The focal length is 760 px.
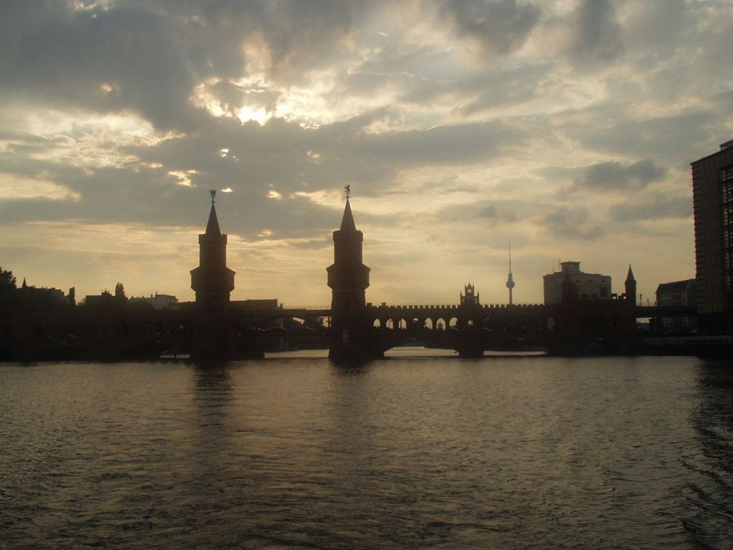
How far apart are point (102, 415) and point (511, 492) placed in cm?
2360

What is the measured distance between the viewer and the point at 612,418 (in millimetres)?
33281

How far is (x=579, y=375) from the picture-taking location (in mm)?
60688

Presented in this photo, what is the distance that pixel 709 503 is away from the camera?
1825cm

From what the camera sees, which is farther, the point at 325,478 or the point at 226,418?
the point at 226,418

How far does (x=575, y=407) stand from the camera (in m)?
37.6

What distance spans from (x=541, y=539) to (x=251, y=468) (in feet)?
32.3

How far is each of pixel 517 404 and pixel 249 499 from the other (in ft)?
75.9

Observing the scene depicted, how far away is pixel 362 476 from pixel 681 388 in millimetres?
32400

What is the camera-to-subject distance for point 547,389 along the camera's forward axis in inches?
1909

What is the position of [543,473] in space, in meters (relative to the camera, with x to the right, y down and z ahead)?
(5.01, 5.62, 21.50)

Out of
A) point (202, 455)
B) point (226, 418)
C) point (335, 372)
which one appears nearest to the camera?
point (202, 455)

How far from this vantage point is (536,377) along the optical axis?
194 feet

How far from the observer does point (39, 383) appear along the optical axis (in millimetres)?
59156

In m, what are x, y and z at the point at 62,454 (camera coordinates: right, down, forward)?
(-10.17, 6.00, 25.44)

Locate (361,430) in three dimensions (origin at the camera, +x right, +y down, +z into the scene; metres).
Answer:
(-0.21, 6.22, 30.39)

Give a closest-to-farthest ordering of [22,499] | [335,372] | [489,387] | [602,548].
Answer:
[602,548]
[22,499]
[489,387]
[335,372]

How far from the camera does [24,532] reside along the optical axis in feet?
53.6

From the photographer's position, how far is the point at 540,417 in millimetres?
33812

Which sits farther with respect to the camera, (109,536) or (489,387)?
(489,387)

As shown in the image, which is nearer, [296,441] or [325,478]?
[325,478]

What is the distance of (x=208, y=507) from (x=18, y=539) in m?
4.20

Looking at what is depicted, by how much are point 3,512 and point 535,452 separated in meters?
15.6
